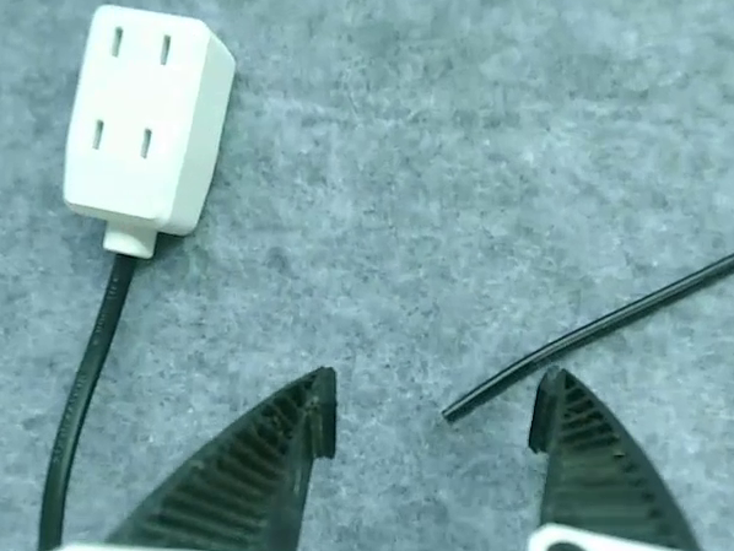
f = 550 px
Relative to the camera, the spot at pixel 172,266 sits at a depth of 14 cm.
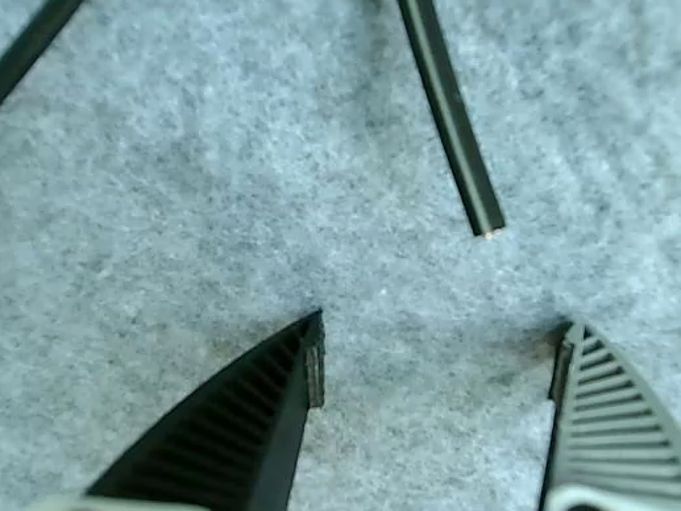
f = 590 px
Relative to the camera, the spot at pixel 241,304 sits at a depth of 12 cm.
